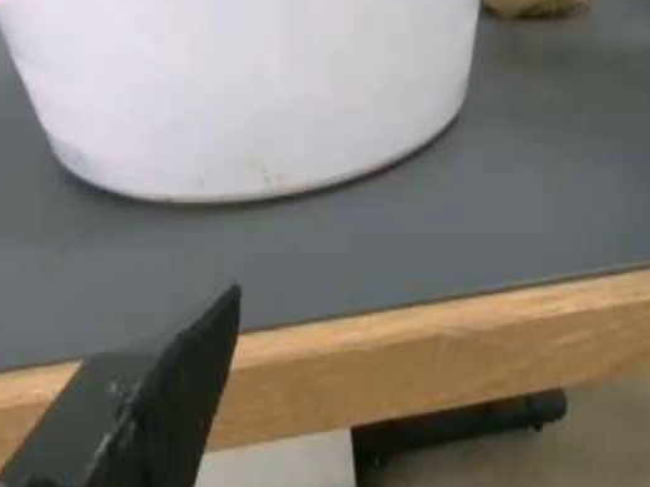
Which object, the spot at (197, 243) or the spot at (335, 465), has more distance to the camera? Use a full sentence.
Between the spot at (197, 243) and the spot at (335, 465), the greater distance from the camera belongs to the spot at (335, 465).

The spot at (228, 13) is how far from the camera? Use a full sentence.
Along the camera's viewing axis, the spot at (228, 13) is 19.1 cm out.

is the spot at (0, 267) closer than 30 cm to the camera
(Y/N)
Y

If you measured from the camera, would the spot at (269, 166) or the spot at (480, 440) be closer? Use a full sentence.
Measured from the camera, the closer of the spot at (269, 166) and the spot at (480, 440) is the spot at (269, 166).

Estimate depth: the spot at (564, 294). Use a full sentence.
The spot at (564, 294) has a depth from the camera of 16.9 cm.

